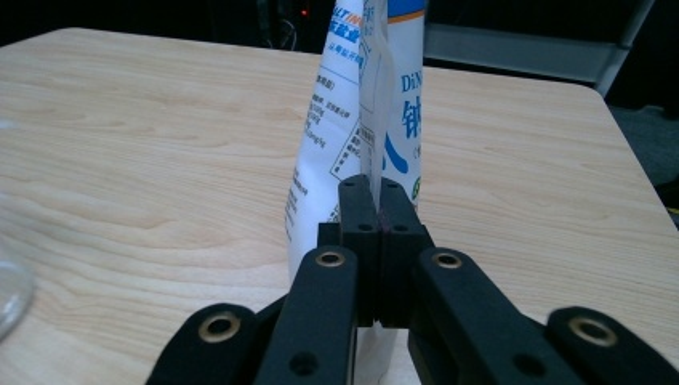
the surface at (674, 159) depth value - 130.1 cm
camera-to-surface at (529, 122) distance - 33.2 cm
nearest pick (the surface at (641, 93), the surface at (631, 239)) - the surface at (631, 239)
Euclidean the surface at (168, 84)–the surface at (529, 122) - 39.3 cm
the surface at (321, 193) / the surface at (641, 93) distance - 178.2 cm
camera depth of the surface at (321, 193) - 14.3 cm
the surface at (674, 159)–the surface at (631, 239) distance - 153.4 cm
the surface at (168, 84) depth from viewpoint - 40.6 cm
